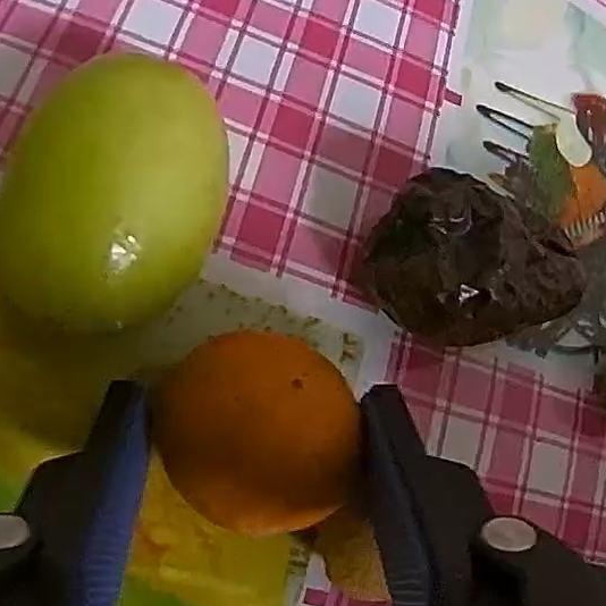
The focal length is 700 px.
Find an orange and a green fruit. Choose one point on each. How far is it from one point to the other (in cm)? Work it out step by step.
Orange: pixel (255, 420), depth: about 10.3 cm
Green fruit: pixel (117, 169), depth: about 10.8 cm
Difference across the image: about 4.4 cm
Depth difference = 10.8 - 10.3 = 0.5 cm
Straight-line distance = sqrt(difference across the image^2 + depth difference^2) = sqrt(4.4^2 + 0.5^2) = 4.4 cm
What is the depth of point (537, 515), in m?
0.144
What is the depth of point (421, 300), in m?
0.130
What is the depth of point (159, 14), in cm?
16.0
